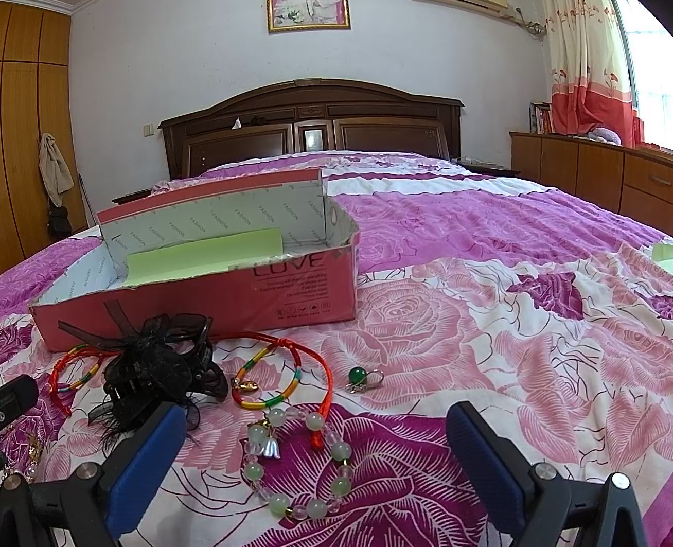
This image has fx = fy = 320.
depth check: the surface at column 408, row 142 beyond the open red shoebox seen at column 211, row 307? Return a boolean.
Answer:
True
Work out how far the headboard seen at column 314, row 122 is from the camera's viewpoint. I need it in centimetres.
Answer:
Approximately 188.5 centimetres.
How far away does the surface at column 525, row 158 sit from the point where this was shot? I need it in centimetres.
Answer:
Approximately 190.0 centimetres.
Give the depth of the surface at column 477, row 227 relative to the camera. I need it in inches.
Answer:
Approximately 15.7 inches.
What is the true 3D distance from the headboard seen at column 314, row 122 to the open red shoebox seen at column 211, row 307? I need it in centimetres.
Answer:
Approximately 197.4 centimetres.
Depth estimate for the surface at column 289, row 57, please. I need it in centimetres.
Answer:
Approximately 175.0 centimetres.
